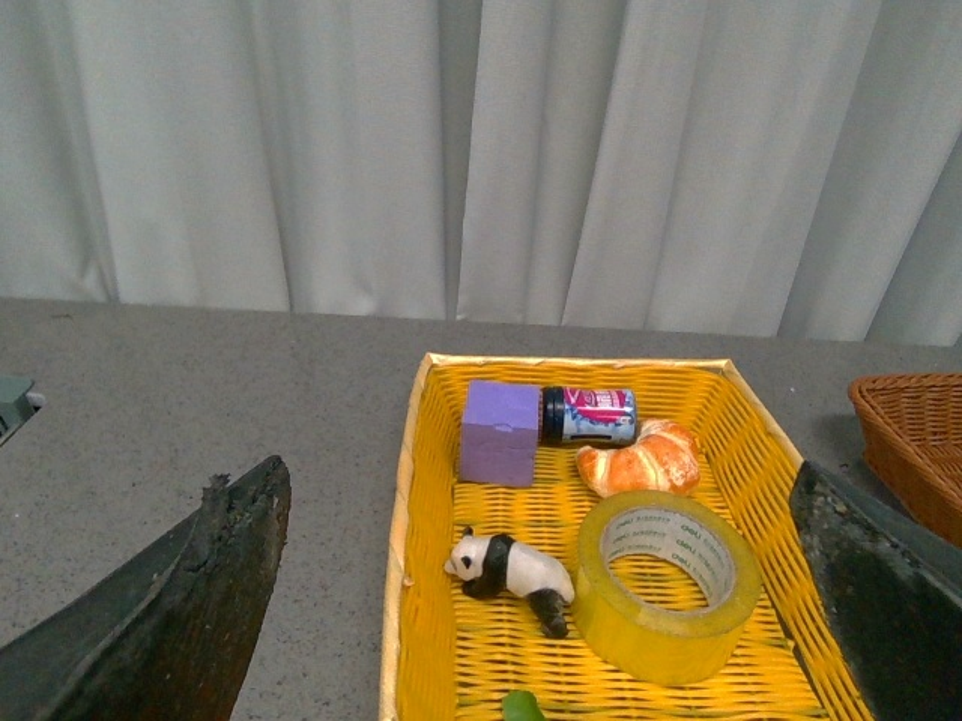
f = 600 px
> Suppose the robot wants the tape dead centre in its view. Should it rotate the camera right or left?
right
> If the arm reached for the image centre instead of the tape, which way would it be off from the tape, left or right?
left
